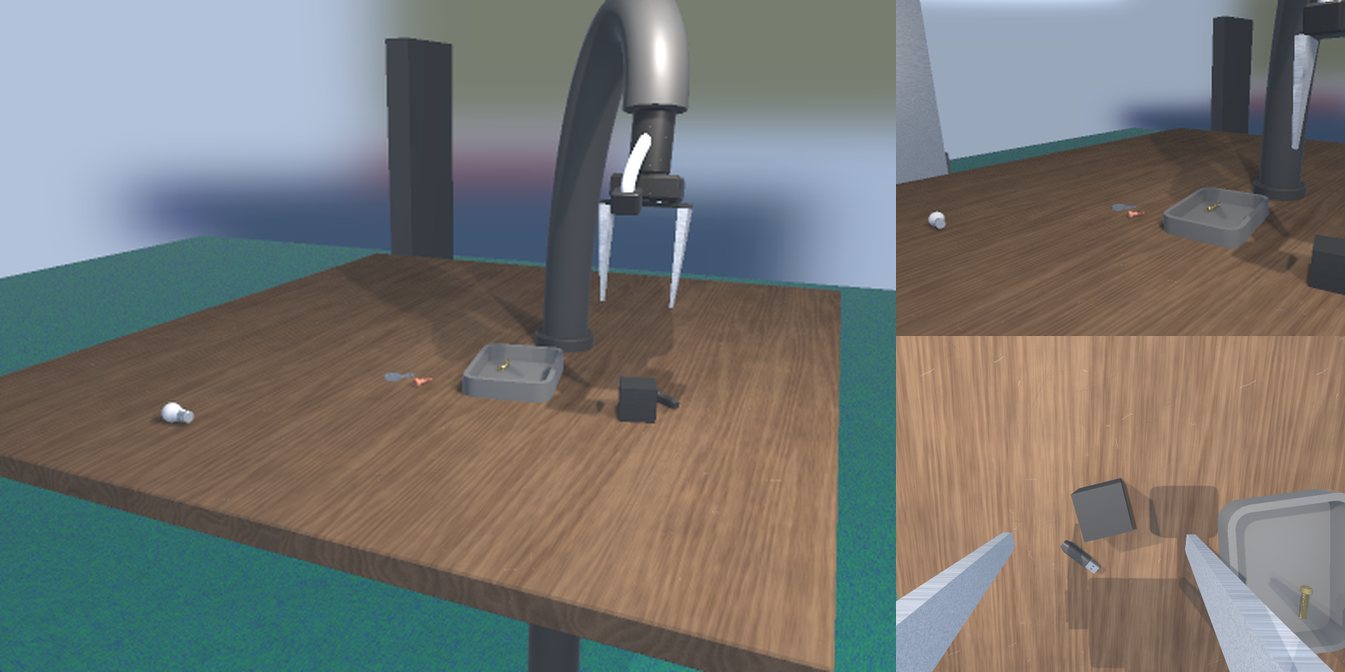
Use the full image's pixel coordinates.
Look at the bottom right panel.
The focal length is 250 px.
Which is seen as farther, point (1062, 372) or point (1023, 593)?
point (1023, 593)

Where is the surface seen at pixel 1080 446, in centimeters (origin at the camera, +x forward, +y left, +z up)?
(23.8, 3.7, 5.4)

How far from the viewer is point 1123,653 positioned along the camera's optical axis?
0.278m

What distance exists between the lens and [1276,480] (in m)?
0.243

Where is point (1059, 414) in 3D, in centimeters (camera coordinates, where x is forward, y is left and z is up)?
(23.3, 5.5, 8.2)

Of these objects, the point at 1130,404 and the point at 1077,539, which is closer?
the point at 1130,404

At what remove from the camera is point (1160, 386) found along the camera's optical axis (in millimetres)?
228

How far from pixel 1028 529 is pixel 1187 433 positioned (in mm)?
179

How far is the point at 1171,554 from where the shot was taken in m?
0.257

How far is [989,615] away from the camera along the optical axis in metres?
0.270

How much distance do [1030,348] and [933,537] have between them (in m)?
0.204

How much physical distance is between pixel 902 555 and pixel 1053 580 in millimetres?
155

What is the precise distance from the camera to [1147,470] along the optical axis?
0.792 ft

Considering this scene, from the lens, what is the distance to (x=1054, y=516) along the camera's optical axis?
0.821 ft

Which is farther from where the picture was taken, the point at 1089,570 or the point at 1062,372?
the point at 1089,570

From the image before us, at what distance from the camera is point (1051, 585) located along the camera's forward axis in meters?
0.263

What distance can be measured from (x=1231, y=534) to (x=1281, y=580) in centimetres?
8.7
